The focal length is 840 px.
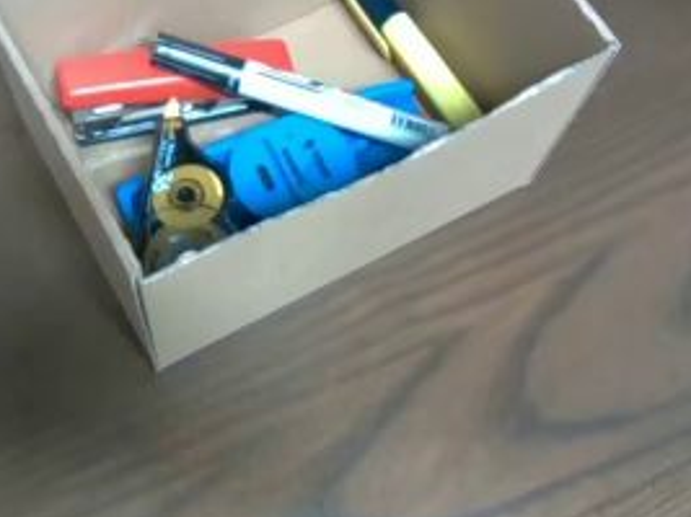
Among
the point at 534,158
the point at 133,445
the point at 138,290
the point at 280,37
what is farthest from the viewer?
the point at 280,37

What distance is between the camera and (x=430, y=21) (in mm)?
407

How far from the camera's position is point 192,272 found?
276 mm

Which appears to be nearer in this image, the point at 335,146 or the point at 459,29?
the point at 335,146

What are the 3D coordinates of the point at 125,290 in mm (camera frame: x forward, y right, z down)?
(304, -82, 12)

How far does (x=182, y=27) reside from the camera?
38.2 centimetres

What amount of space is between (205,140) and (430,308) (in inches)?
5.00

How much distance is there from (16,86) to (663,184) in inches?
11.35

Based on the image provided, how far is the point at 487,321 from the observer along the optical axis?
1.217 ft

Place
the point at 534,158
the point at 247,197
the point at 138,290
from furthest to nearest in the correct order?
the point at 534,158 → the point at 247,197 → the point at 138,290

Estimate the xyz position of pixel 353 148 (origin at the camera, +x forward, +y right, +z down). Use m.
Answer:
(0.366, 0.002, -0.046)

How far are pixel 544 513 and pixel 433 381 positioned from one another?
0.225ft

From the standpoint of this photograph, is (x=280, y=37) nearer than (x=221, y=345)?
No

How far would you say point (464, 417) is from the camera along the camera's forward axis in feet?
1.15

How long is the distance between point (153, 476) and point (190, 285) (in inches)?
3.57

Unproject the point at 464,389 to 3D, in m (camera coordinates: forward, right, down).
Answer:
(0.356, 0.049, 0.055)

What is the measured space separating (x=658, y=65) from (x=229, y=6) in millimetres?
212

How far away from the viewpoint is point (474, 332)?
36.8 cm

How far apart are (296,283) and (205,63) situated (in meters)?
0.10

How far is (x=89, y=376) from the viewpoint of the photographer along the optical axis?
13.29 inches

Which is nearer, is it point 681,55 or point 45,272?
point 45,272

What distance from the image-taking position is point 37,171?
0.37 m

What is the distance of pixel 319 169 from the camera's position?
360 mm
